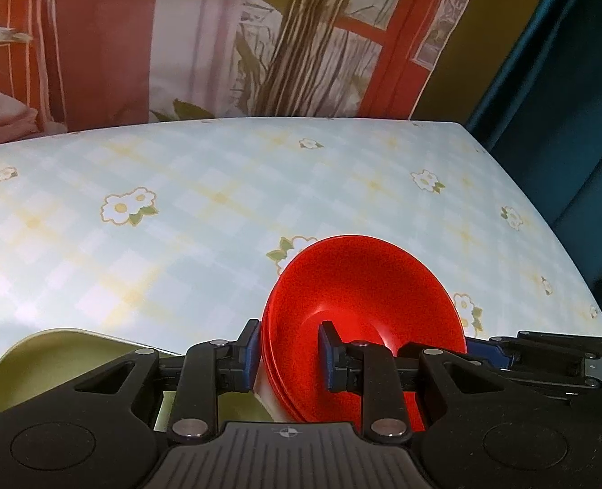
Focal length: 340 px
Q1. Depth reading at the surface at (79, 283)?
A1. It's roughly 7.5in from the lens.

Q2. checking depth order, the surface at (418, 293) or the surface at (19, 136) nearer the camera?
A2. The surface at (418, 293) is closer.

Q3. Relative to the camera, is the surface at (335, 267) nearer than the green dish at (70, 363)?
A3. No.

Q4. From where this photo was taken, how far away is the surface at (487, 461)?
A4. Around 1.7in.

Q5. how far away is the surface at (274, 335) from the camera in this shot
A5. About 5.9in from the camera.

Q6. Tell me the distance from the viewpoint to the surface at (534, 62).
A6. It's 19.1in away.

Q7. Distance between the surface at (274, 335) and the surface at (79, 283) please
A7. Around 5.7in, point to point.

